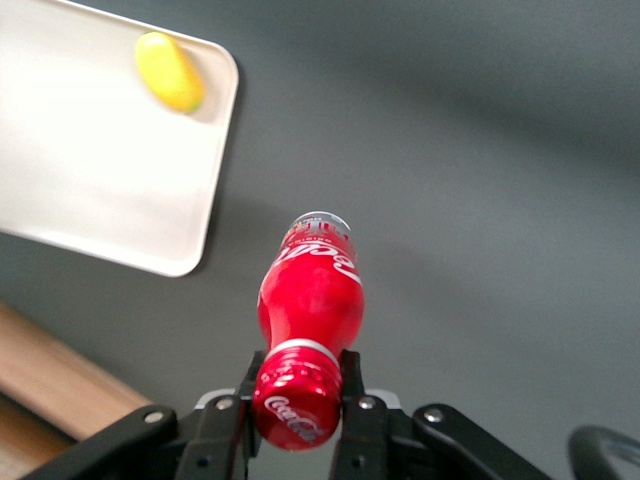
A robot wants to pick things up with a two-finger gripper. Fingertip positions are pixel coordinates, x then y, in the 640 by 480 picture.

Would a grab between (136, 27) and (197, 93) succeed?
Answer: No

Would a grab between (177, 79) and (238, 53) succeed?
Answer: No

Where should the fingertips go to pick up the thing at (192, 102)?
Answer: [[149, 94], [207, 65]]

